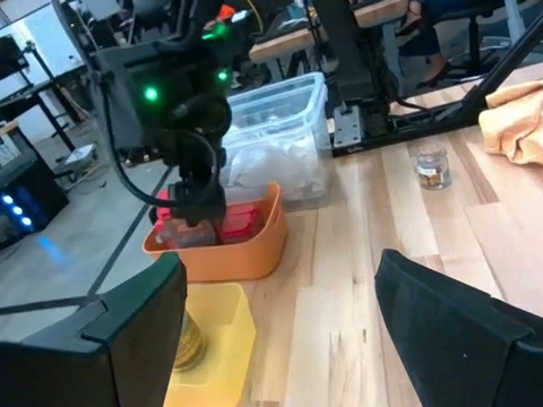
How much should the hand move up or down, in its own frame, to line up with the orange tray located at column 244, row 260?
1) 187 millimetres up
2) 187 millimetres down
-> 2) 187 millimetres down
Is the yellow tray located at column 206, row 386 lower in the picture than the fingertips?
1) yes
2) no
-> 1) yes
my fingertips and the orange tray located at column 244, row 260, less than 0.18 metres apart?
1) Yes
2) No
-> 2) No
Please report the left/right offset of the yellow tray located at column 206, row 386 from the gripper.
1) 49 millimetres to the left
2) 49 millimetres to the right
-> 1) 49 millimetres to the left
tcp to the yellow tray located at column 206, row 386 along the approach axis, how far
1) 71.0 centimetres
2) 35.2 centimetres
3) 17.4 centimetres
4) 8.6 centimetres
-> 3) 17.4 centimetres
